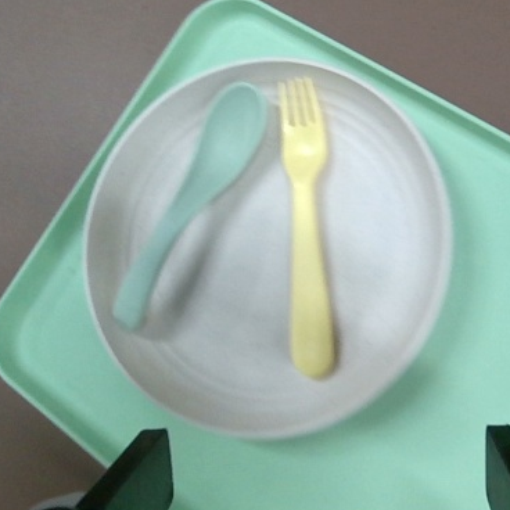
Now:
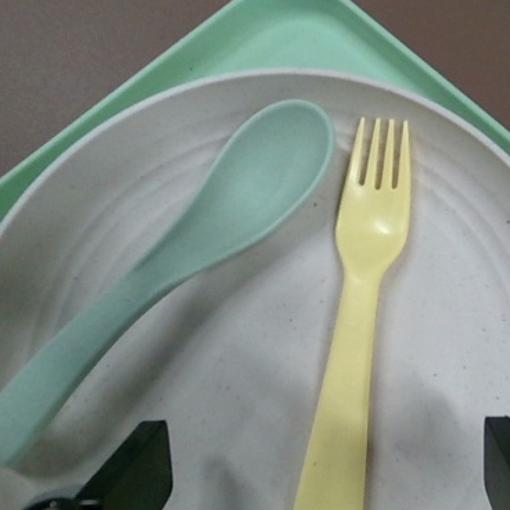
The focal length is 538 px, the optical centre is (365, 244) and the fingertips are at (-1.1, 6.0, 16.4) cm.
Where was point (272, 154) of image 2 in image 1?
[232, 121]
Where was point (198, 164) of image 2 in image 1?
[191, 139]
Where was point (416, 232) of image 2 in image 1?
[333, 146]
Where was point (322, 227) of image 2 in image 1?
[274, 158]
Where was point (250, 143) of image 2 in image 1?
[217, 118]
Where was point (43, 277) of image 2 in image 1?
[121, 229]
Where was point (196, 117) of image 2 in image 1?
[181, 110]
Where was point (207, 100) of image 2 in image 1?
[184, 98]
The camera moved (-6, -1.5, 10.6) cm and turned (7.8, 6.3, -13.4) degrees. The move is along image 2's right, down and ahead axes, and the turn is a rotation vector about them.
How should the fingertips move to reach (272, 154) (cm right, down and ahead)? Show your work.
In image 1: (232, 121)
Lens distortion: small
With the camera's turn undone = (232, 121) rotated by (-7.8, -6.3, 13.4) degrees = (196, 159)
Disparity in x = 196 - 272 = -76 px
Pixels from centre = 196 - 365 = -169 px
Depth = (focal length * move right - pixels from centre * move ahead) / disparity = (538 * (-6) - (-169) * 10.6) / (-76) = (-3228 - (-1791.4)) / (-76) = -1436.6 / (-76) = 18.9 cm
Right of the camera = (x - centre x) * depth / focal length = (272 - 365) * 18.9 / 538 = -3.3 cm
Down from the camera = (y - centre y) * depth / focal length = (154 - 244) * 18.9 / 538 = -3.2 cm
From the fingertips = (right, down, depth) - fingertips = (-3.3, -3.2, 18.9) - (-1.1, 6.0, 16.4) = (-2.2, -9.2, 2.5) cm
Between the fingers? no
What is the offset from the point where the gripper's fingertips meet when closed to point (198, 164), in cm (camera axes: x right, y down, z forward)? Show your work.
In image 1: (191, 139)
Lens distortion: small
With the camera's turn undone = (191, 139) rotated by (-7.8, -6.3, 13.4) degrees = (150, 165)
Disparity in x = 150 - 198 = -48 px
Pixels from centre = 150 - 365 = -215 px
Depth = (focal length * move right - pixels from centre * move ahead) / disparity = (538 * (-6) - (-215) * 10.6) / (-48) = (-3228 - (-2279)) / (-48) = -949 / (-48) = 19.8 cm
Right of the camera = (x - centre x) * depth / focal length = (198 - 365) * 19.8 / 538 = -6.1 cm
Down from the camera = (y - centre y) * depth / focal length = (164 - 244) * 19.8 / 538 = -2.9 cm
From the fingertips = (right, down, depth) - fingertips = (-6.1, -2.9, 19.8) - (-1.1, 6.0, 16.4) = (-5.0, -8.9, 3.4) cm
Between the fingers? no
